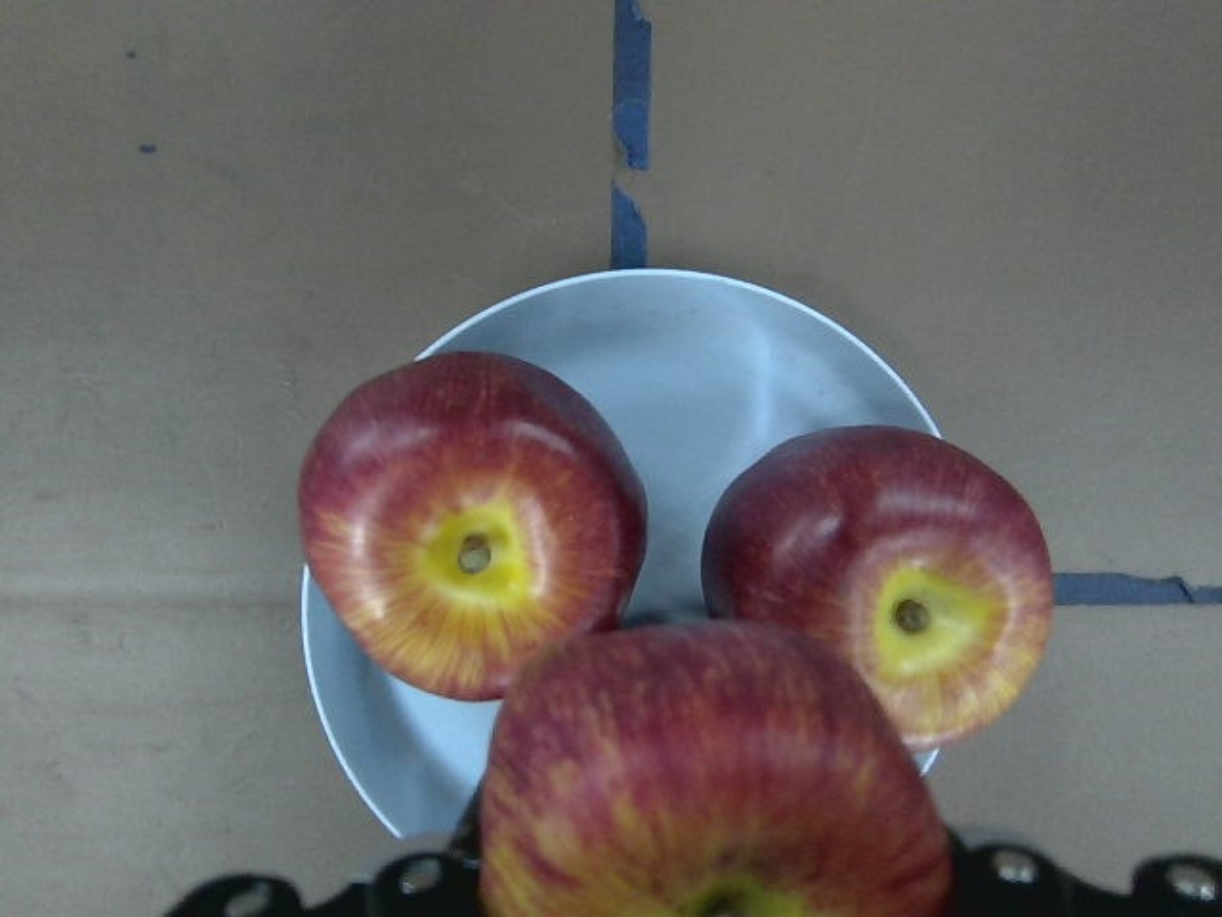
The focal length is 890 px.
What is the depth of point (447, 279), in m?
0.241
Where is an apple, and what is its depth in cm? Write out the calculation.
Pixel: (472, 497)
Edges: (331, 601), (609, 430)
Size in pixels = sqrt((609 - 331)**2 + (601 - 430)**2) = 326 px
Actual size ~ 6.8 cm
Depth = focal length * actual size / size in pixels = 890 * 6.8 / 326 = 18.6 cm
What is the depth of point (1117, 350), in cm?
25.7
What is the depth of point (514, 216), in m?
0.240
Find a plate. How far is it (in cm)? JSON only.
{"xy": [707, 367], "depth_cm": 24.2}
